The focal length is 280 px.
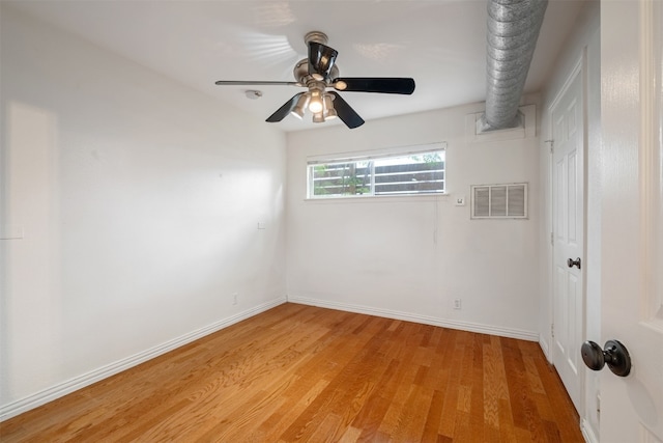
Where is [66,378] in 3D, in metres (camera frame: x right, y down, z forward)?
(-1.89, 1.12, 2.03)

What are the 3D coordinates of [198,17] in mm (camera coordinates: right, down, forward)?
(-870, -1334, 1861)

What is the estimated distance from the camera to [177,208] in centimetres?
276

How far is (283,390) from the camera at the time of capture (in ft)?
6.80

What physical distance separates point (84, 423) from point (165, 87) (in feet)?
8.65

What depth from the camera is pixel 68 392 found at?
80.0 inches

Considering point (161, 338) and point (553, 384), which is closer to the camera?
point (553, 384)

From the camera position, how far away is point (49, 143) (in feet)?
6.39

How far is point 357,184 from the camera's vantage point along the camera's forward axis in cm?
386

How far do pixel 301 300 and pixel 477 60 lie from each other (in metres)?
3.47

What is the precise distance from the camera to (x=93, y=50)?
216 cm

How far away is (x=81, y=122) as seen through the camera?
82.7 inches

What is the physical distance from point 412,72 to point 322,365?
8.72 feet

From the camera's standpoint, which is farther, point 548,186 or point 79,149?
point 548,186

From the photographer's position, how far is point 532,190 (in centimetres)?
288

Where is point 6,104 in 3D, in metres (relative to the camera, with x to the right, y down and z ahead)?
(-2.02, -0.73, 1.77)

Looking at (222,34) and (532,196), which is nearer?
(222,34)

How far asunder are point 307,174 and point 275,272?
1467 mm

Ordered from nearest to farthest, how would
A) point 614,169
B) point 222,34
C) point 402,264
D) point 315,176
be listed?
point 614,169 < point 222,34 < point 402,264 < point 315,176

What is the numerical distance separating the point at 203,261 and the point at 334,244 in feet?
5.49

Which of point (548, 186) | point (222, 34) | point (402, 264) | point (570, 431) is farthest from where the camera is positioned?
point (402, 264)

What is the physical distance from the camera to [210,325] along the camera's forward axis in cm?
310

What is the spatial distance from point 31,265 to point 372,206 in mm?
3121
